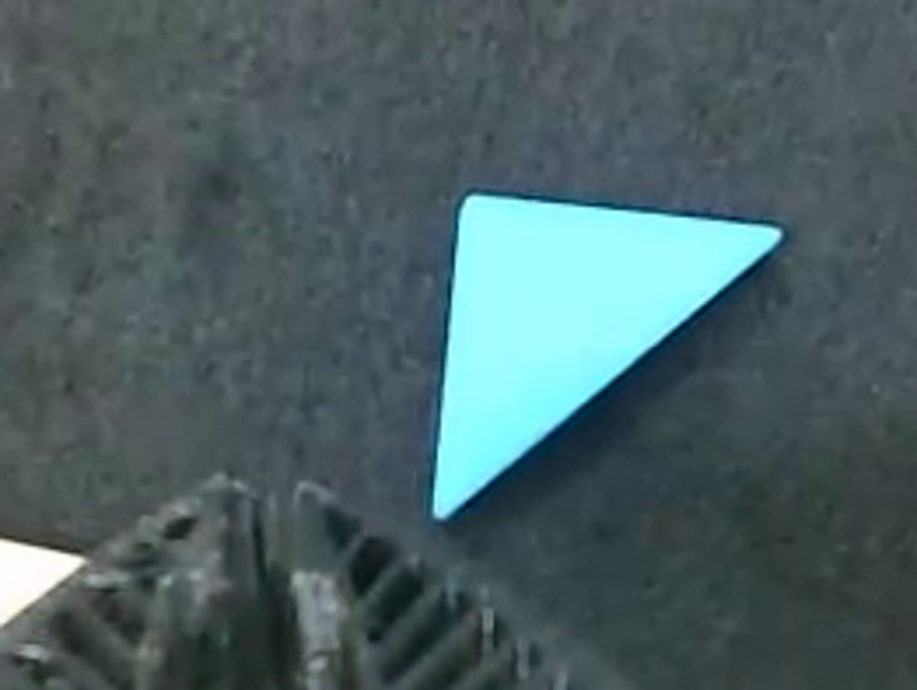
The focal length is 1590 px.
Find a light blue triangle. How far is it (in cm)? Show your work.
Position in the image: (568, 330)
Opposite edges: (466, 197), (614, 380)
Size in pixels = sqrt((614 - 466)**2 + (380 - 197)**2) = 235 px
Actual size ~ 2.4 cm
Distance from the camera = focal length * actual size / size in pixels = 1590 * 2.4 / 235 = 16.2 cm
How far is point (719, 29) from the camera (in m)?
0.178
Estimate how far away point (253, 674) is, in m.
0.127
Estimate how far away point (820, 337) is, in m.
0.175
